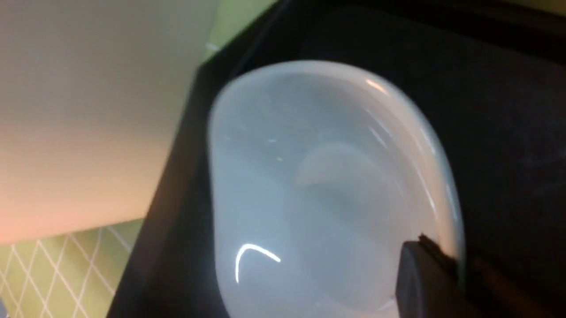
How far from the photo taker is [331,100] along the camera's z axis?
16.3 cm

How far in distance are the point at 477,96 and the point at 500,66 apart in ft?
0.043

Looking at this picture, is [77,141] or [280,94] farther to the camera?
[77,141]

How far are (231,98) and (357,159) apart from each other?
62 mm

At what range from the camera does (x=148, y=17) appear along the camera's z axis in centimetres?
21.9

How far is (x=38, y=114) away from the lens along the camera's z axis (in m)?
0.195

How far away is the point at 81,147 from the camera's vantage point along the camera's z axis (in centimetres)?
22.2

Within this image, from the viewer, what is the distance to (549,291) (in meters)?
0.138

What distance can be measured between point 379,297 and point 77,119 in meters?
0.175

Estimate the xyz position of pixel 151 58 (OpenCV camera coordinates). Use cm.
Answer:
(-8.0, -6.3, 23.3)

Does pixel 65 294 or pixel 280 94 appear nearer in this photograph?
pixel 280 94

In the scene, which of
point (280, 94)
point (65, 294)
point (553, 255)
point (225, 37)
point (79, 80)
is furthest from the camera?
point (65, 294)

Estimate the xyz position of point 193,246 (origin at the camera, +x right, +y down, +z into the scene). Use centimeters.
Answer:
(-5.8, 4.8, 23.8)

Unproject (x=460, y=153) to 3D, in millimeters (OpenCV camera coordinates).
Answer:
(67, -5, 159)

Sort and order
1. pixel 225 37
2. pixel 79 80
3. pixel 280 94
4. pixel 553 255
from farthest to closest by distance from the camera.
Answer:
pixel 225 37, pixel 79 80, pixel 280 94, pixel 553 255

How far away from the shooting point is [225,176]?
0.635ft

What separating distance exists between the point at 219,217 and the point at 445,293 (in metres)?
0.130

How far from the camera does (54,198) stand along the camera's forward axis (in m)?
0.223

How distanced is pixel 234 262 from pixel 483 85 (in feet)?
0.432

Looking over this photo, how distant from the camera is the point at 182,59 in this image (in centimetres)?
25.1

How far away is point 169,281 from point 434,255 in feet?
0.611

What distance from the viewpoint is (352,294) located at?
0.557 ft
